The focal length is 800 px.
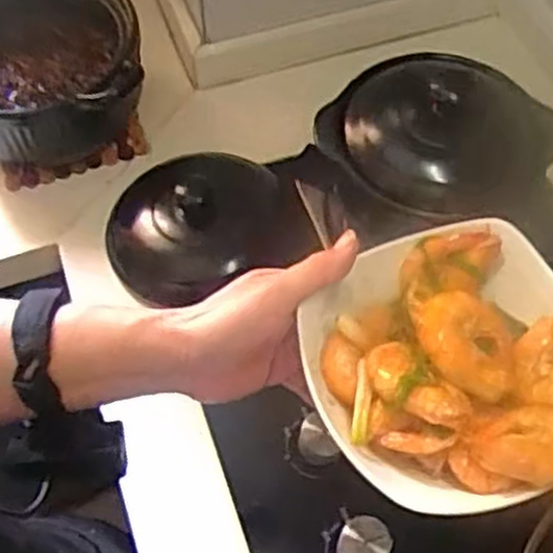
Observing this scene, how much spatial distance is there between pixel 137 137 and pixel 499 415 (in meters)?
0.55

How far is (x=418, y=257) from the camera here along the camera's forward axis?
1.603 ft

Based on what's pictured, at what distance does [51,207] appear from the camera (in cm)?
81.7

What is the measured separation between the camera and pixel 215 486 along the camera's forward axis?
2.136ft

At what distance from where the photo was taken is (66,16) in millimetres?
854

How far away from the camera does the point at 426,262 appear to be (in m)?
0.49

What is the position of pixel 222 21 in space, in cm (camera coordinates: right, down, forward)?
(-5.7, -27.0, 85.0)

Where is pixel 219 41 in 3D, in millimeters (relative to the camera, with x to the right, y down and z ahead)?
(-62, -254, 866)

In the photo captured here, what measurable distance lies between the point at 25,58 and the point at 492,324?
23.56 inches

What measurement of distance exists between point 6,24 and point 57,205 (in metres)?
0.20

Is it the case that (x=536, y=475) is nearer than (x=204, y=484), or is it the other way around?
(x=536, y=475)

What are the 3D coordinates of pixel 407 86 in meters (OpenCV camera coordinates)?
(0.111, -0.160, 0.674)

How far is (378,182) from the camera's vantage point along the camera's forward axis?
0.64 metres

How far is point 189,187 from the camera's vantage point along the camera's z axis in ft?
2.43

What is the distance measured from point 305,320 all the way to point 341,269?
3.7cm

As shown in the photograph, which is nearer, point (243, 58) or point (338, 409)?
point (338, 409)

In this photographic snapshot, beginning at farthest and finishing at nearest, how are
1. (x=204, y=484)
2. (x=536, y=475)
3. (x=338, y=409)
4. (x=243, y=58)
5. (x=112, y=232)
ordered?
1. (x=243, y=58)
2. (x=112, y=232)
3. (x=204, y=484)
4. (x=338, y=409)
5. (x=536, y=475)

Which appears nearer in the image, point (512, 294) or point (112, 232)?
point (512, 294)

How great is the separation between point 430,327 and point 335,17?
559 mm

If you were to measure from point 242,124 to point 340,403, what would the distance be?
1.490ft

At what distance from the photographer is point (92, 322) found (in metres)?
0.46

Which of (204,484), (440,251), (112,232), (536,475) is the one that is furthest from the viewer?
(112,232)

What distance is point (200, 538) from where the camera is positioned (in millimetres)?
633
